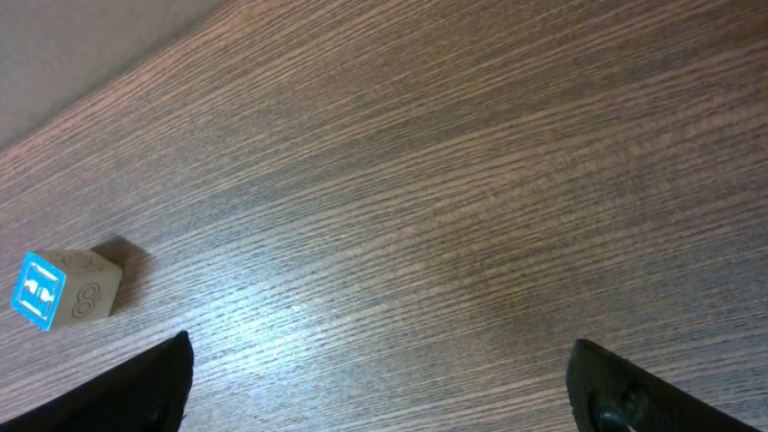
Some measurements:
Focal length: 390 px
Question: How much left-right adjustment before the fingers are lined up with the cube?
Answer: 144 mm to the left

Question: After going 100 mm forward, am I still short of the cube?
Answer: no

